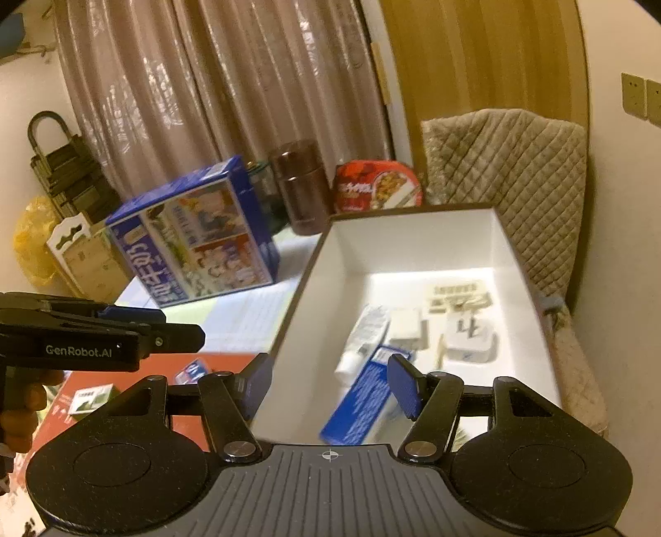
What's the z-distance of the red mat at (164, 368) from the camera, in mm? 456 millimeters
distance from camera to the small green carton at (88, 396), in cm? 39.1 centimeters
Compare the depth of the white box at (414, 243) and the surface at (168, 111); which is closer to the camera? The white box at (414, 243)
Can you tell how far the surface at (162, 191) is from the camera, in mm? 462 millimeters
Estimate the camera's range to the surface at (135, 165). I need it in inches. 61.0 inches
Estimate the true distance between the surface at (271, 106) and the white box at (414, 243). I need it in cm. 129.5 centimeters
